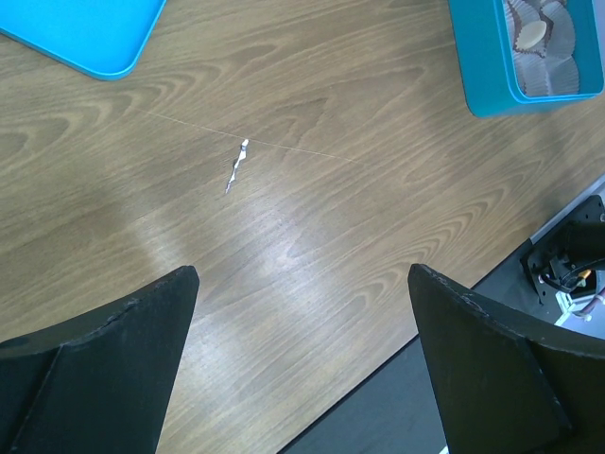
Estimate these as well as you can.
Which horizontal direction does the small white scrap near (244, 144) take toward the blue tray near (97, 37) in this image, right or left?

left

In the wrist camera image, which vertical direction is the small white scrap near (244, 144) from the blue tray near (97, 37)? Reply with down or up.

down

